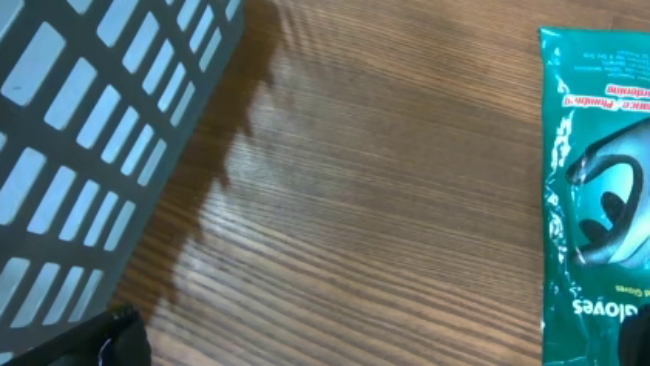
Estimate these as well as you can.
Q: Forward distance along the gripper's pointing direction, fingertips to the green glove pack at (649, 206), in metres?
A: Estimated 0.186 m.
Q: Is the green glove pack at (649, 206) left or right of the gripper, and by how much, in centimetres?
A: Should be 15.6 cm to the right.
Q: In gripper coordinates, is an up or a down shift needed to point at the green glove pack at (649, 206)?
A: Move down.
